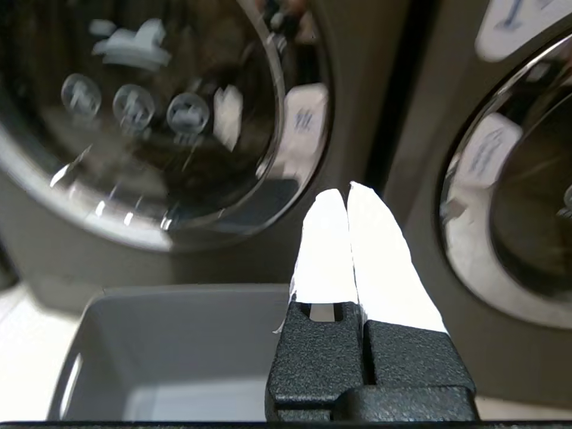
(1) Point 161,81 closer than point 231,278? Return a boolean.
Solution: true
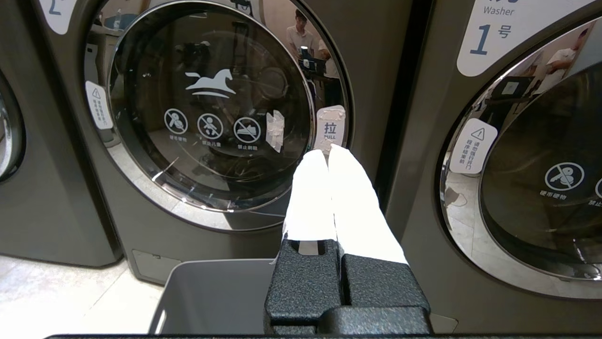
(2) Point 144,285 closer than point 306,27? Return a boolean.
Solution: false
